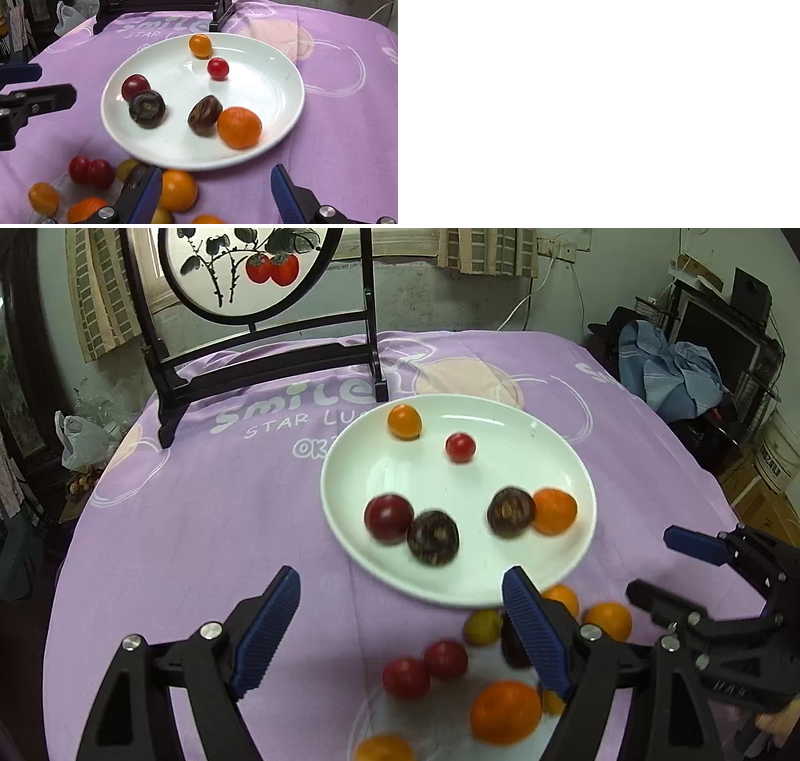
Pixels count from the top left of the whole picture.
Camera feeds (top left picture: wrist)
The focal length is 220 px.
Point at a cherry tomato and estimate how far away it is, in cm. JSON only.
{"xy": [218, 68], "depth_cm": 29.0}
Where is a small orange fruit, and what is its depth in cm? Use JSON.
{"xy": [200, 45], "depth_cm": 32.7}
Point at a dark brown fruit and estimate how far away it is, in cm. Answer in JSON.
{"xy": [205, 115], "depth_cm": 22.0}
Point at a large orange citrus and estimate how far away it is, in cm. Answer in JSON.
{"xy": [240, 127], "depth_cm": 20.3}
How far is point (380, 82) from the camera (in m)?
0.27
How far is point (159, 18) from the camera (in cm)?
49.3
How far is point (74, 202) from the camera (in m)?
0.19
